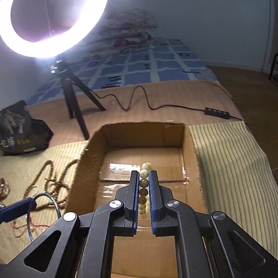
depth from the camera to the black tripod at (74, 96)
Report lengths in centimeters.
31.7cm.
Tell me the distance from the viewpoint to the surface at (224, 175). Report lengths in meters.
0.228m.
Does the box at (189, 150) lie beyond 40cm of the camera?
No.
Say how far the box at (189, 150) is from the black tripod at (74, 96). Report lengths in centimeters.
27.4cm.
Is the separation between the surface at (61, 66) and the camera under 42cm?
Yes.
